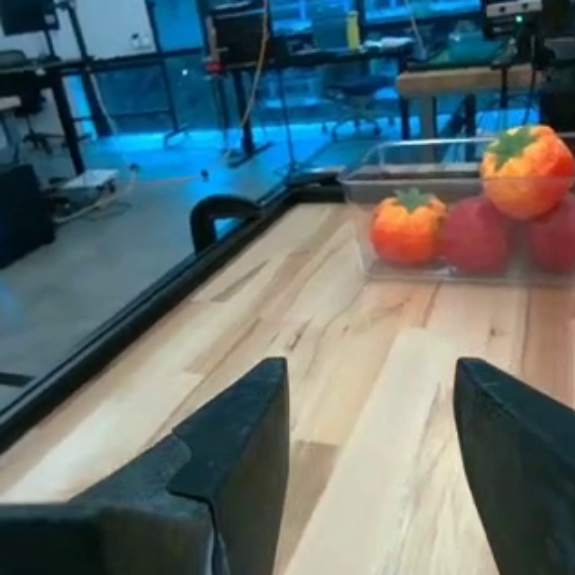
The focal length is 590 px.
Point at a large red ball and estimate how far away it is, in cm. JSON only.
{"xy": [476, 232], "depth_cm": 50.9}
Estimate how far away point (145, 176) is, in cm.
474.9
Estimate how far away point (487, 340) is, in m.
0.445
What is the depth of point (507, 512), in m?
0.082
